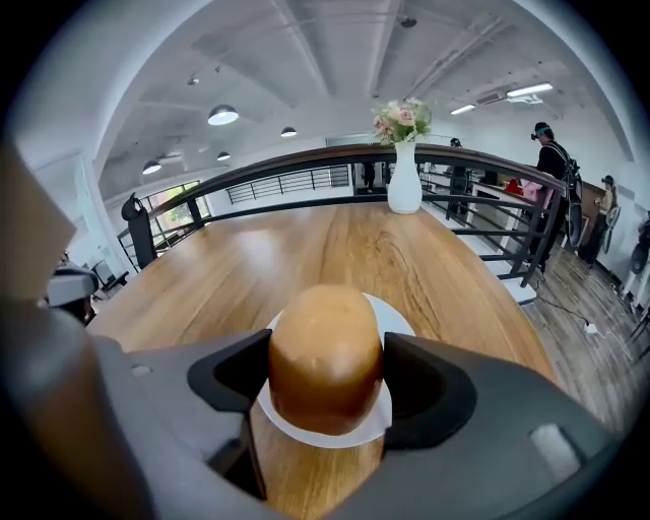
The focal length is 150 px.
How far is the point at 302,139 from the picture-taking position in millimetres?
4388

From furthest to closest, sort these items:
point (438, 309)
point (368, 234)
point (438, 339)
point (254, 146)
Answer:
1. point (254, 146)
2. point (368, 234)
3. point (438, 309)
4. point (438, 339)

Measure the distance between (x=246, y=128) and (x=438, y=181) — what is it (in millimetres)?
5917

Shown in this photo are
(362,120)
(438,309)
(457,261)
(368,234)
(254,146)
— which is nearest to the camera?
(438,309)

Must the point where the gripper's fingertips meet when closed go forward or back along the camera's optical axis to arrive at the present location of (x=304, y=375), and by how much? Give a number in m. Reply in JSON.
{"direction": "back", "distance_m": 0.042}

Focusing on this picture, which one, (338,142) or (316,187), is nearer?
(338,142)

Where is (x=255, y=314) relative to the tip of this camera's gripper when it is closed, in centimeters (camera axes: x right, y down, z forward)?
(-8.9, 2.2, 8.1)

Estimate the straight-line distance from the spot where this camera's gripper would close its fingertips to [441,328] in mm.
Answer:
135

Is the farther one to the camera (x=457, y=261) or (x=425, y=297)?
(x=457, y=261)

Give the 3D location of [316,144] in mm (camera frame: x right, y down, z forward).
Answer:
(-353, -3799, 4414)

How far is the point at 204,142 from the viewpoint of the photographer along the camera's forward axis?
3.45 meters

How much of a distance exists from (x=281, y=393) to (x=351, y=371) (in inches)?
1.58

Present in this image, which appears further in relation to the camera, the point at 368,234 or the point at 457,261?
the point at 368,234

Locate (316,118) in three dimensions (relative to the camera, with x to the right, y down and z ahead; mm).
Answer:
(-327, -4346, 3754)

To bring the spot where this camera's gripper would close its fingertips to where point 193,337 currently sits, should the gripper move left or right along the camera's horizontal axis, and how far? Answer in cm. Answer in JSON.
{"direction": "left", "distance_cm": 17.6}

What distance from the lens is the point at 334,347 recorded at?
0.229ft

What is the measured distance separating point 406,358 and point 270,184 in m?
6.50

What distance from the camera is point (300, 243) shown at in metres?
0.34

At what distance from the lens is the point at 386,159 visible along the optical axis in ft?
1.72

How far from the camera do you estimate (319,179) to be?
198.21 inches

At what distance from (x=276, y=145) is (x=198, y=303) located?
20.016ft

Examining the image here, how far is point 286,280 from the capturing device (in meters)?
0.24

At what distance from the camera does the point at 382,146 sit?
48.9cm

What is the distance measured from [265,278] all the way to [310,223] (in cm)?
24.2

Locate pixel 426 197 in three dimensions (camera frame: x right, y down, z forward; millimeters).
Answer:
(465, -287, 619)

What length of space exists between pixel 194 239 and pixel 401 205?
776 mm

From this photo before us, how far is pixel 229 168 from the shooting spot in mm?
4944
